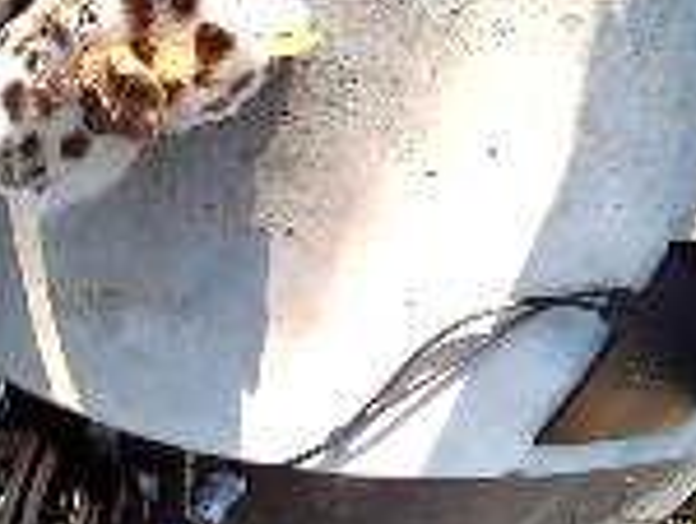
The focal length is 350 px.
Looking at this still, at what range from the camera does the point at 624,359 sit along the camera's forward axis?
0.809 ft

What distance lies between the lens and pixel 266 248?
20.0 cm

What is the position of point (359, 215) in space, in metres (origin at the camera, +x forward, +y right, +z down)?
(0.194, 0.006, -0.025)

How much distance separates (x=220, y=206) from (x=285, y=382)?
0.123 meters

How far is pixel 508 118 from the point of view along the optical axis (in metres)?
0.173

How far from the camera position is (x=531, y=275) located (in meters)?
0.217

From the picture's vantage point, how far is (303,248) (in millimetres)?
201

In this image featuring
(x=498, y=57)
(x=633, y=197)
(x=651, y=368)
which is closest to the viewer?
(x=498, y=57)

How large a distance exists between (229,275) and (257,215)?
0.130 feet

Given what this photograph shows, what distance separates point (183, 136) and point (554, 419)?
0.368m

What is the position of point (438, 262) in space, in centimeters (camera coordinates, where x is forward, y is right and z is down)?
(20.8, 5.4, 0.0)

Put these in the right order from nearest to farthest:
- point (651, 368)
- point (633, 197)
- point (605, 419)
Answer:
point (633, 197), point (651, 368), point (605, 419)

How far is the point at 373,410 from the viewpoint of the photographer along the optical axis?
0.841ft

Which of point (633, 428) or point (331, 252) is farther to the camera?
point (633, 428)

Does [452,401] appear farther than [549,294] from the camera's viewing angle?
Yes

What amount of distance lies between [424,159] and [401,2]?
83 millimetres

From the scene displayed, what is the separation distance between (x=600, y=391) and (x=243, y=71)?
0.367 metres

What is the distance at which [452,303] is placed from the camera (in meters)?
0.221

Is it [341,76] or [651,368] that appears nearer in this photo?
[341,76]

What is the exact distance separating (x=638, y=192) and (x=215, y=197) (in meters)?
0.278

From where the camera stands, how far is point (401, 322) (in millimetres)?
225

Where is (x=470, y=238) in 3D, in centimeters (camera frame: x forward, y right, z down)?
(20.3, 7.3, -1.4)

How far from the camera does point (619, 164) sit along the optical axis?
185 mm
